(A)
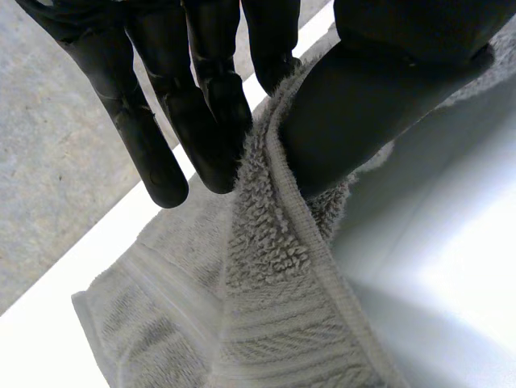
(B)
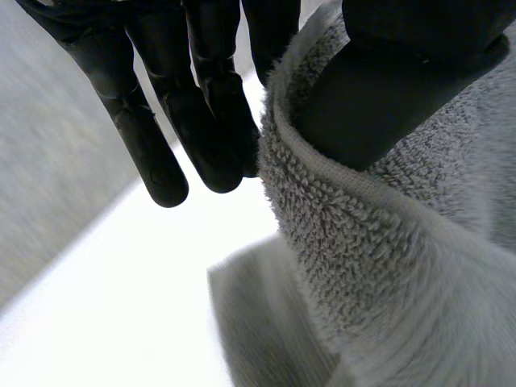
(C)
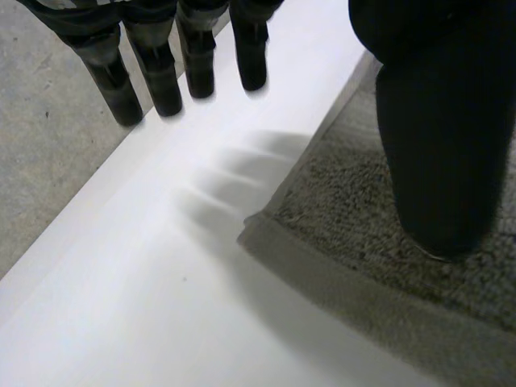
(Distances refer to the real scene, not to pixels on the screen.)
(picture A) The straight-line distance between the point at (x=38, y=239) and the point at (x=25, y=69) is 11.2 in.
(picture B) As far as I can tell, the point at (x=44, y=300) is 21.2 in from the camera.
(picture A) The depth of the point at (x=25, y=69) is 19.8 in.
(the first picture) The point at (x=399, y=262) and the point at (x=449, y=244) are 1.0 in apart.
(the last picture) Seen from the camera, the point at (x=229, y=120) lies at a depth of 12.7 in.
